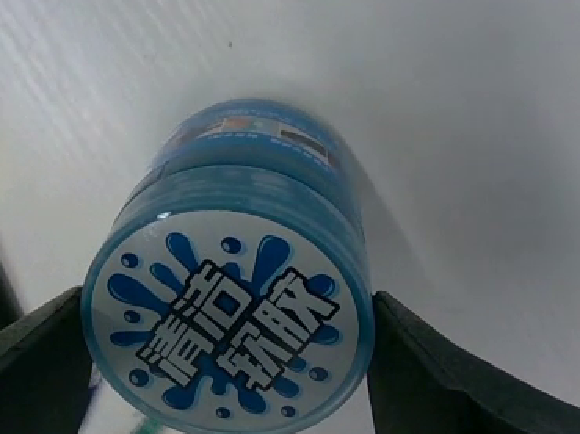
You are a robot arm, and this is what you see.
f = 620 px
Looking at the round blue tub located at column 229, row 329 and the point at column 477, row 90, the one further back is the point at column 477, row 90.
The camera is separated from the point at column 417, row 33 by 7 inches.
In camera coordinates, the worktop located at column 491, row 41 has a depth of 7 inches.
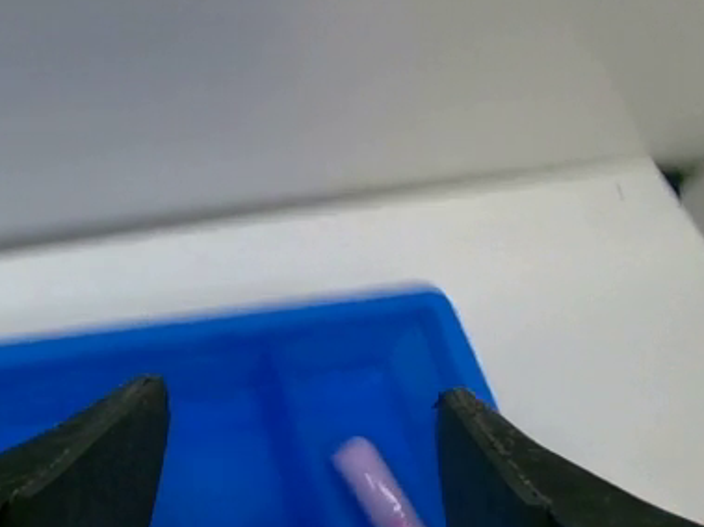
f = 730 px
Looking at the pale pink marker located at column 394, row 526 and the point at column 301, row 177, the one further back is the point at column 301, row 177.
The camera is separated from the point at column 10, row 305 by 16 inches.
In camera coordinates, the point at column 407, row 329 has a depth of 16 inches.
